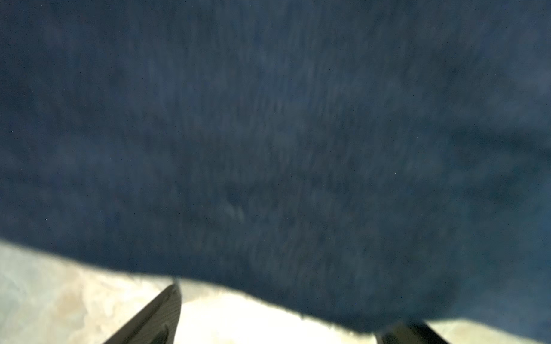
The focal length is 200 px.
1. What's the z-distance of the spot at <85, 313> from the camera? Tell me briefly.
The range from the camera to the spot at <85, 313> is 0.095 metres.
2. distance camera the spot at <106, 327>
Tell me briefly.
The spot at <106, 327> is at a depth of 0.098 metres.
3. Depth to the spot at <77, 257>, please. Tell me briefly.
The spot at <77, 257> lies at roughly 0.081 metres from the camera.
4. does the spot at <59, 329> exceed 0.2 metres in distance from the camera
No.
